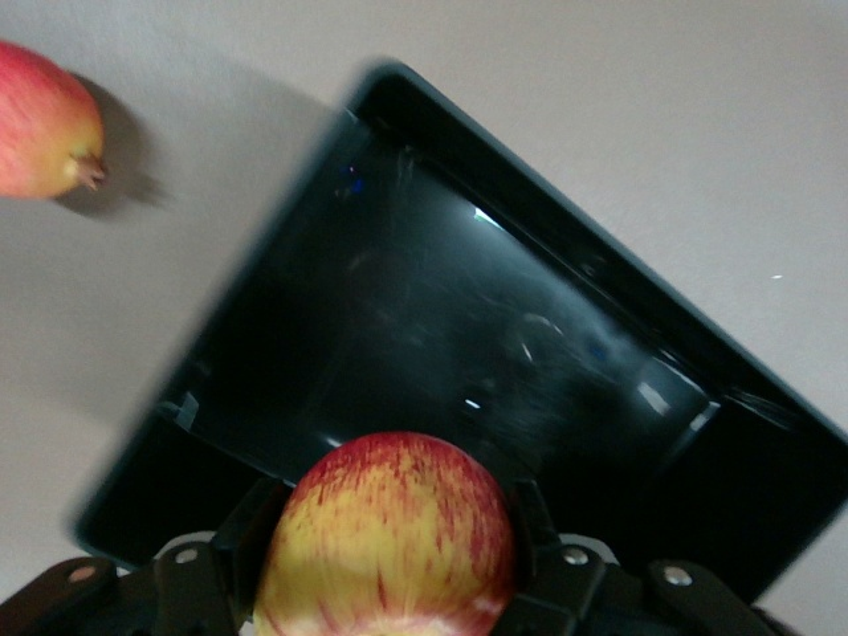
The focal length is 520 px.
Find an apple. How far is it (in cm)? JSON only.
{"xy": [392, 542], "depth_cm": 11.6}
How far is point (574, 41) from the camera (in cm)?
31.6
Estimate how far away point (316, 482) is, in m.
0.137
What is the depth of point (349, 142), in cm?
30.1
